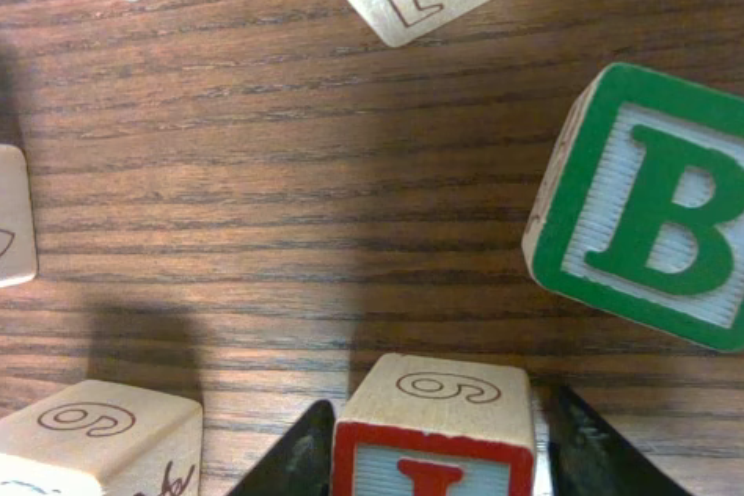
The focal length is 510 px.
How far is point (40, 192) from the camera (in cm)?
11.2
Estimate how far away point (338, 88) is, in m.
0.099
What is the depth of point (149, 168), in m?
0.107
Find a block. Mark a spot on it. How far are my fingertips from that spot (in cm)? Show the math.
Where the fingertips would meet: pixel (427, 438), depth ≈ 9.5 cm
Block: pixel (689, 173), depth ≈ 6.3 cm
Ahead = object depth − fingertip depth = 6.3 − 9.5 = -3.2 cm
Right of the fingertips ≈ 3.3 cm
Down from the fingertips ≈ -4.5 cm
Distance = √(ahead² + right² + down²) = √((-3.2)² + 3.3² + (-4.5)²) = 6.4 cm
